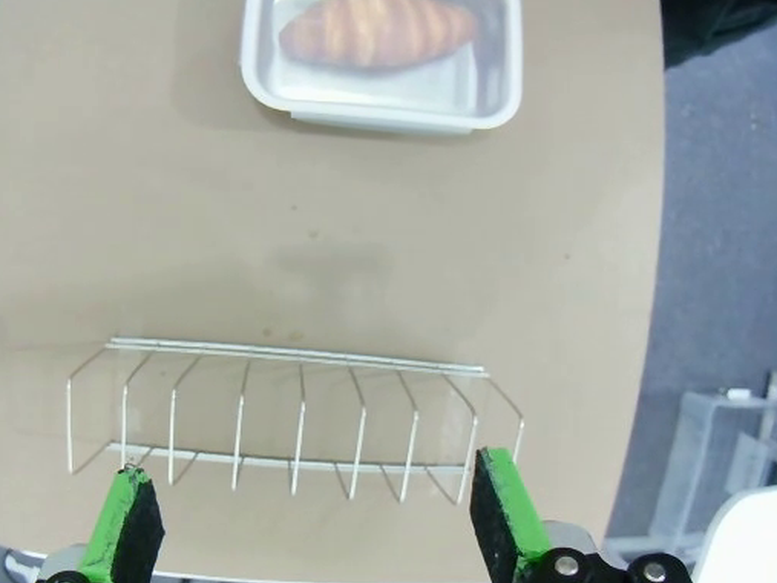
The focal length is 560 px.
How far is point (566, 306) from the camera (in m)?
0.430
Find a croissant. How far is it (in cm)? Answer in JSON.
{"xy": [377, 23], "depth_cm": 34.0}
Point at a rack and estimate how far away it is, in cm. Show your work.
Pixel: (244, 407)
Opposite edges: (288, 489), (299, 350)
Size in pixels = √((299 − 288)² + (489 − 350)²) = 139 px
True size ≈ 11.5 cm
Depth = focal length × true size ÷ size in pixels = 560 × 11.5 ÷ 139 = 46.3 cm
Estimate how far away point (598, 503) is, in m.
0.456
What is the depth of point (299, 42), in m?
0.364
